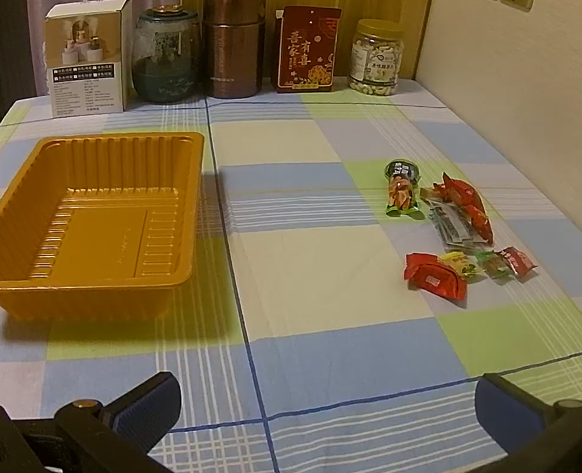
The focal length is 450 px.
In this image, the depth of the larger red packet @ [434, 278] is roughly 42 centimetres.
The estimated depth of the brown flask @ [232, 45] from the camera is 73 centimetres.
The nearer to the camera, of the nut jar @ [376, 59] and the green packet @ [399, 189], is the green packet.
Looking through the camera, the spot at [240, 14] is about 70 centimetres away.
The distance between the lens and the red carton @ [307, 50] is 77 centimetres.
